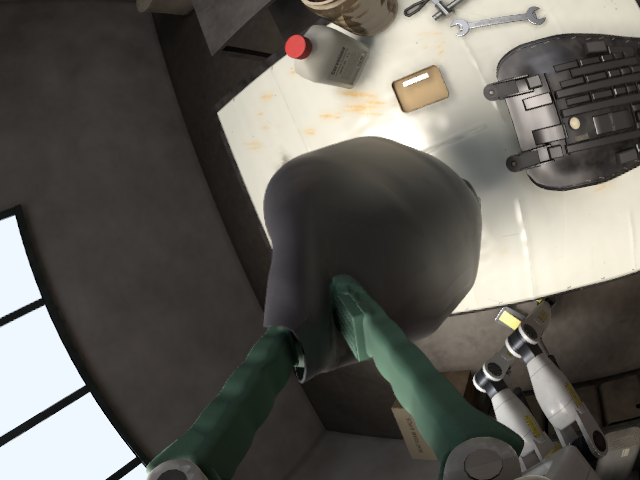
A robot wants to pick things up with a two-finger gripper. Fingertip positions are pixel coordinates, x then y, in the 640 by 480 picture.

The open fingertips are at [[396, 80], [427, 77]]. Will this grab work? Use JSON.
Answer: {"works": false, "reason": "too_narrow"}

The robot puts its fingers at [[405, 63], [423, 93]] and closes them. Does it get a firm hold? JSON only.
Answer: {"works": true}

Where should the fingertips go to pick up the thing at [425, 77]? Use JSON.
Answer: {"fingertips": [[406, 67], [420, 90]]}

